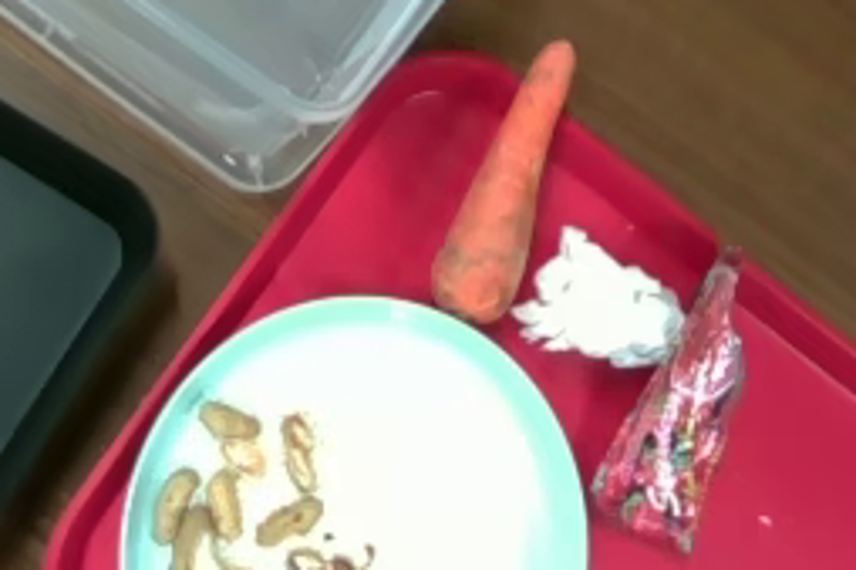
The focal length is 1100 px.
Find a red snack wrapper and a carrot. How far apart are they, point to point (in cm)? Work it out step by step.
Red snack wrapper: at (672, 440), depth ≈ 48.3 cm
Carrot: at (476, 274), depth ≈ 45.0 cm
Gap in the image plane ≈ 11.8 cm
Depth gap = 48.3 − 45.0 = 3.3 cm
Distance = √(gap in the image plane² + depth gap²) = √(11.8² + 3.3²) = 12.3 cm
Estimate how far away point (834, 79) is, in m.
0.579
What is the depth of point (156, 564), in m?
0.405
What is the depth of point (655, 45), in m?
0.548
